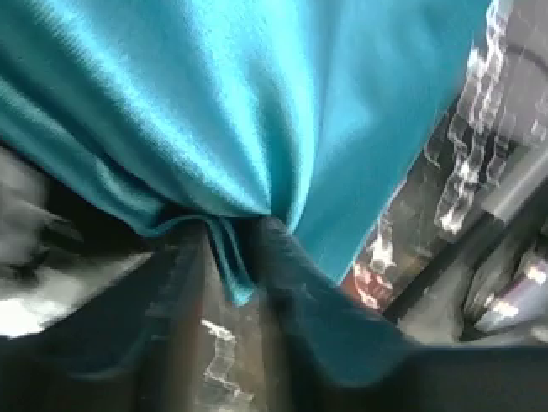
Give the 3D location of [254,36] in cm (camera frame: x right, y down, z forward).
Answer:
(-0.4, -3.7, 14.1)

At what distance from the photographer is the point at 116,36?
0.113m

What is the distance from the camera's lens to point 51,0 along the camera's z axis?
99mm

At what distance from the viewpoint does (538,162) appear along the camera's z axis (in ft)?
1.241

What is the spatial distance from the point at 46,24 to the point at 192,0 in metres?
0.033

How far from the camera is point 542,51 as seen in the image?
0.295 m

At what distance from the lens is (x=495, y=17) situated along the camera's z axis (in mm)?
233

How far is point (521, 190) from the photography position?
1.235 ft

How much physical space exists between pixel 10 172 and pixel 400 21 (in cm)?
11.9

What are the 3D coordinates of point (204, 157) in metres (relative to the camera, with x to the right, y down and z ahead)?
(-0.015, -0.011, 0.144)

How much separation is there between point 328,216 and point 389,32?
54mm

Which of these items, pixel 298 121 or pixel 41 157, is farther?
pixel 298 121

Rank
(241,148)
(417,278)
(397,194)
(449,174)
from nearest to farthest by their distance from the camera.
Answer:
1. (241,148)
2. (397,194)
3. (449,174)
4. (417,278)

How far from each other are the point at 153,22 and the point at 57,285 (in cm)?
5.4

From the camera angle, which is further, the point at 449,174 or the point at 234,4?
the point at 449,174

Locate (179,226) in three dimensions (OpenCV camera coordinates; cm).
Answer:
(-2.0, 0.4, 13.9)

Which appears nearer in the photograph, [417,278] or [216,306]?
[216,306]

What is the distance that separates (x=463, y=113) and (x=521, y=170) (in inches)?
4.85

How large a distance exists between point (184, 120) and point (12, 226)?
4.2 cm

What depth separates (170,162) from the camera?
13.5 centimetres

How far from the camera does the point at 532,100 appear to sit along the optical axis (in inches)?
12.68

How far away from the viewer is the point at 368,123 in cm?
18.8

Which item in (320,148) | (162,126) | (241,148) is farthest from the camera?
(320,148)
